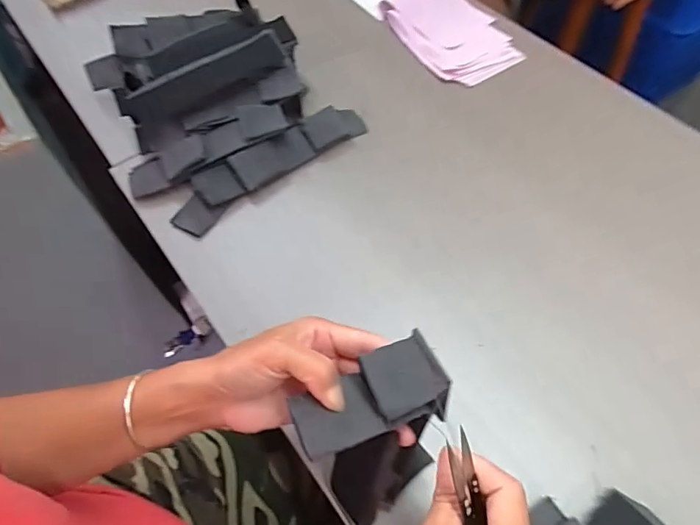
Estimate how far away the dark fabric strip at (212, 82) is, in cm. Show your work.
Edges: (126, 114), (281, 46)
True span ≈ 20.7 cm
Apparent span = √((281 − 126)² + (114 − 46)²) = 169 px
Focal length ≈ 480 px
Depth = focal length × true span / apparent span = 480 × 20.7 / 169 = 58.8 cm
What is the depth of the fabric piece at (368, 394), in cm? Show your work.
Edges: (298, 439), (443, 367)
True span ≈ 10.0 cm
Apparent span = √((443 − 298)² + (439 − 367)²) = 162 px
Depth = focal length × true span / apparent span = 480 × 10.0 / 162 = 29.6 cm
